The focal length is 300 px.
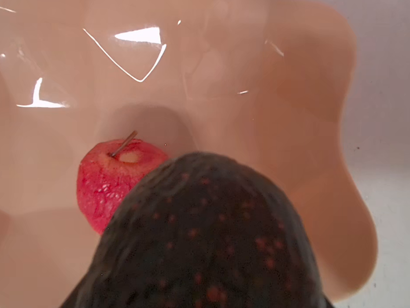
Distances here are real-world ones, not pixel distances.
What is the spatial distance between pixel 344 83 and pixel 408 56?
92 mm

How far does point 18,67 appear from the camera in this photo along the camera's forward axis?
0.615ft

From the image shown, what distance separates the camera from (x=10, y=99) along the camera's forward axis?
193 millimetres

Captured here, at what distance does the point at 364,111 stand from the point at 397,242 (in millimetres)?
79

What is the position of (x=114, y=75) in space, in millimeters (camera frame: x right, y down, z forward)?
(-65, -53, 204)

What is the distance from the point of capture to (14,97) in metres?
0.194

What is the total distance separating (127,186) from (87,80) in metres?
0.089

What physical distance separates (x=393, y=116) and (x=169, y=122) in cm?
14.9

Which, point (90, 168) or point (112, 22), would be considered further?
point (112, 22)

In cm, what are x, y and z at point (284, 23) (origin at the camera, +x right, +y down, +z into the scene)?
(4.3, -6.7, 15.5)

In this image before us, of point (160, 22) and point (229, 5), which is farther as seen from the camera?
point (160, 22)

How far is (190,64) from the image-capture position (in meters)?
0.196

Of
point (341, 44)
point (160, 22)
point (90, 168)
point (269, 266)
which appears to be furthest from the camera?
point (160, 22)

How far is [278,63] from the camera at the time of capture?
0.546 ft

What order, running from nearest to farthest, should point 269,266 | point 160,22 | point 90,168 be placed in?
1. point 269,266
2. point 90,168
3. point 160,22

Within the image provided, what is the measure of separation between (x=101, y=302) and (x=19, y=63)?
7.03 inches

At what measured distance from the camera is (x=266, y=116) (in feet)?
0.595

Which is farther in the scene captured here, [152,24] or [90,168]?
[152,24]

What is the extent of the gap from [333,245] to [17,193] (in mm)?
191

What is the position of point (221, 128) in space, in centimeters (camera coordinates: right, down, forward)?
(1.1, -1.7, 20.0)

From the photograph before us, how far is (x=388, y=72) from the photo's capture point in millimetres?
197

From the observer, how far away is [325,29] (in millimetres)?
143

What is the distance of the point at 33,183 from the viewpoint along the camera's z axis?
0.201m
